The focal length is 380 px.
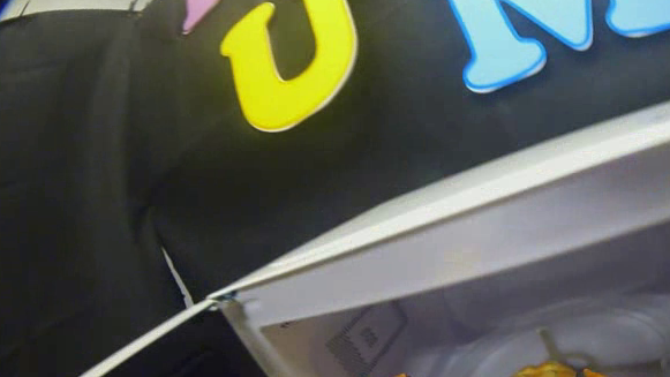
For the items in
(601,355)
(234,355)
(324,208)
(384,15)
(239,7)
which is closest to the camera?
(234,355)

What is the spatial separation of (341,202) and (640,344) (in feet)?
1.512

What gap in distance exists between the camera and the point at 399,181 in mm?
526

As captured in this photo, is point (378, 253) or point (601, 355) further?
point (601, 355)

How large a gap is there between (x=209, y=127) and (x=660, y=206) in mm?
764

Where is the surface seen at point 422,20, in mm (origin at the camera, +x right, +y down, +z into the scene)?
(95, -267, 466)

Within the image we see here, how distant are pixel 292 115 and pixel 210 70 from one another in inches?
11.06

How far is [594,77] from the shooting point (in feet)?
1.123

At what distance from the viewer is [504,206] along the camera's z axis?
0.110 m

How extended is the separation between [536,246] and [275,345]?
162 millimetres

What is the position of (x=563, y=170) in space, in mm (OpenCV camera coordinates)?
(67, -8, 98)

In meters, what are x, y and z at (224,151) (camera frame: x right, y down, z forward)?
(-0.223, -0.084, 0.719)

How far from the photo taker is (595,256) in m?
0.300

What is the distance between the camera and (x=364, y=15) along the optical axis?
0.518 meters

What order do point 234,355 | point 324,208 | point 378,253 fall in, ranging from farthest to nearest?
point 324,208 > point 234,355 > point 378,253

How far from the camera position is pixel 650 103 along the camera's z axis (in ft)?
0.997

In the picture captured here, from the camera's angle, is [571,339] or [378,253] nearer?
[378,253]

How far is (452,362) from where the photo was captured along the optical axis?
318mm

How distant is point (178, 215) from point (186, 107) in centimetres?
26.3

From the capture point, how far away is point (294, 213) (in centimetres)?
64.5

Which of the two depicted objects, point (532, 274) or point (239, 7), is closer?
point (532, 274)

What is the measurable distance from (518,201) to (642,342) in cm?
24.9

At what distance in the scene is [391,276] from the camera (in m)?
0.143
